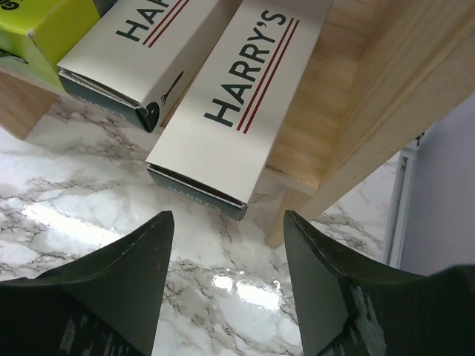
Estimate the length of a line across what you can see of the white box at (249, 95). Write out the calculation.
Actual span ~ 5.5 cm
Edge pixels: (198, 74), (286, 111)
Span in the image = sqrt((286 - 198)**2 + (111 - 74)**2) = 95 px
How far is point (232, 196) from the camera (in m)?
0.142
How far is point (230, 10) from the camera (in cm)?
20.9
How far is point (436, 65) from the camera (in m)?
0.086
